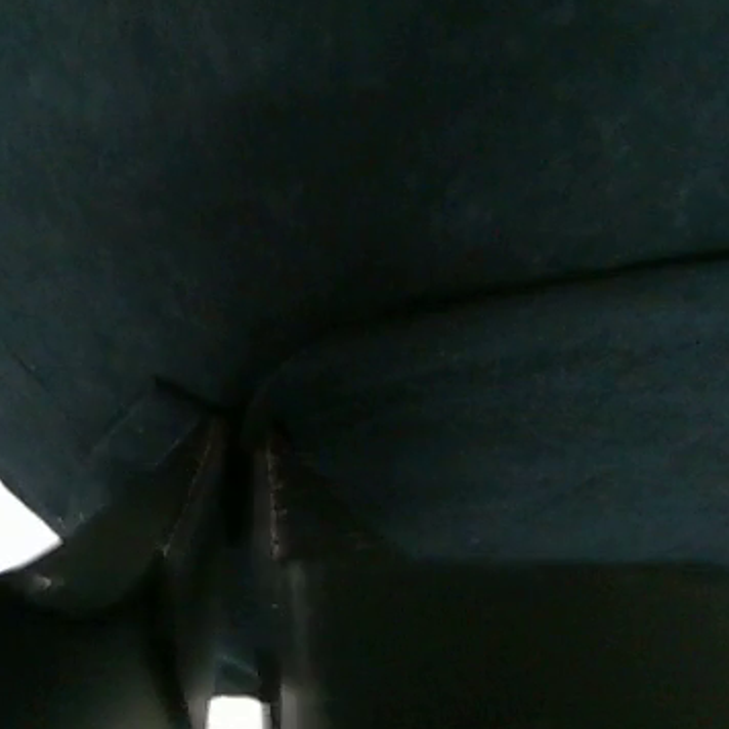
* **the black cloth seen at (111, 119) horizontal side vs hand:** Left
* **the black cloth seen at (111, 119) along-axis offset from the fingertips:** 1.4 cm
